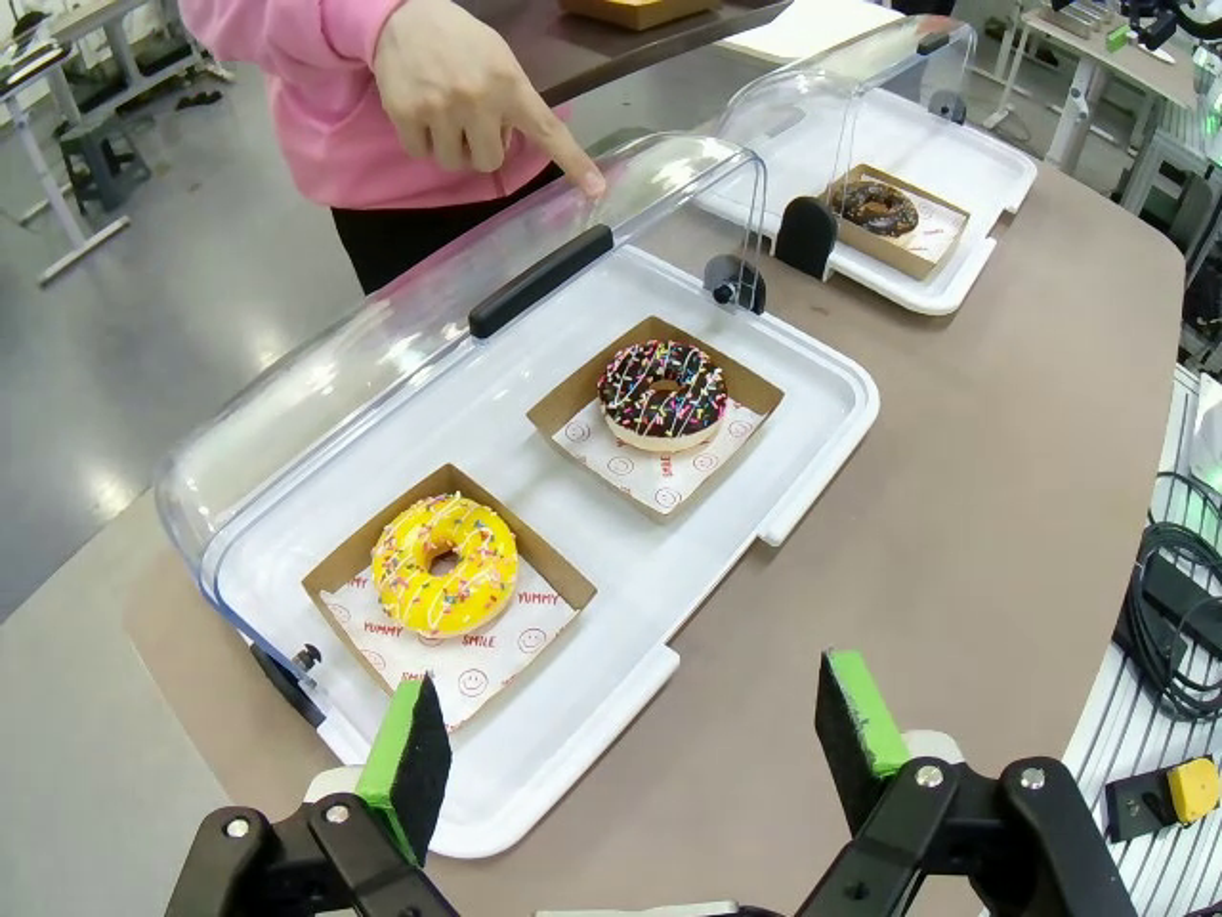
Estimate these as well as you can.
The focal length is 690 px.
Pretend the robot grabs the yellow donut at (451, 602) and brings it to the sprinkled donut at (659, 390). Does the gripper carry it left or right in the frame? right
Horizontally in the image, is the sprinkled donut at (659, 390) on the left or the right of the cardboard tray at (346, 562)? right
Compared to the sprinkled donut at (659, 390), which way vertically is the cardboard tray at (346, 562) in the image, down or up? down
